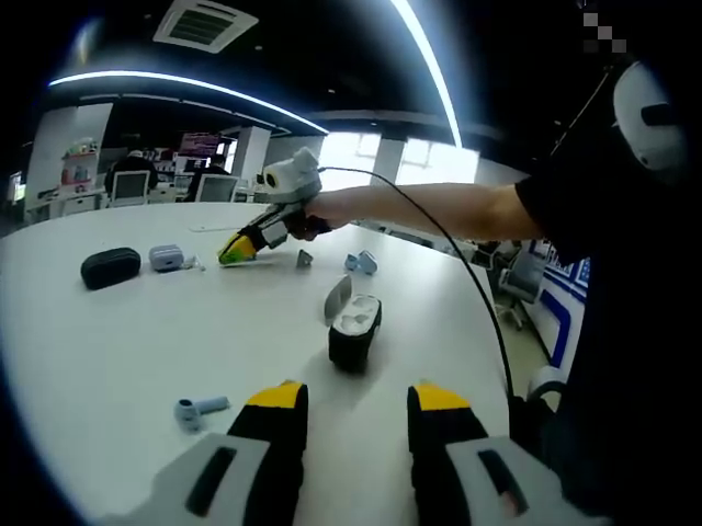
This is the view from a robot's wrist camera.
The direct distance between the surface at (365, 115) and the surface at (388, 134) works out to 2.9 feet.
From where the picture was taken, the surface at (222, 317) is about 0.6 feet away.
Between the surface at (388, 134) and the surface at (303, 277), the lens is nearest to the surface at (303, 277).
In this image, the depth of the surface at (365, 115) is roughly 12.5 feet.
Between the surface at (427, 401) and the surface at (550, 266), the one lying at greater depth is the surface at (550, 266).
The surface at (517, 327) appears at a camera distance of 7.5 feet.
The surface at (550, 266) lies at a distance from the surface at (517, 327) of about 3.2 feet.
